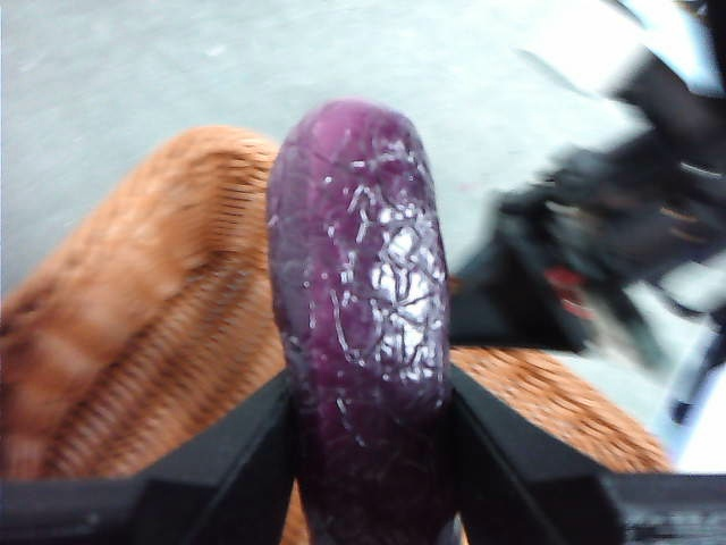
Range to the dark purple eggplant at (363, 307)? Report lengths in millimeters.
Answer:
About 91 millimeters
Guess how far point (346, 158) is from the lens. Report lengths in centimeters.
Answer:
About 9.4 centimeters
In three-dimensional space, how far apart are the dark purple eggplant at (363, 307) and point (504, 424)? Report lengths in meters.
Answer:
About 0.031 meters
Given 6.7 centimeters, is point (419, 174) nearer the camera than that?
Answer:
No
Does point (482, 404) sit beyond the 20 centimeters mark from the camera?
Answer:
No
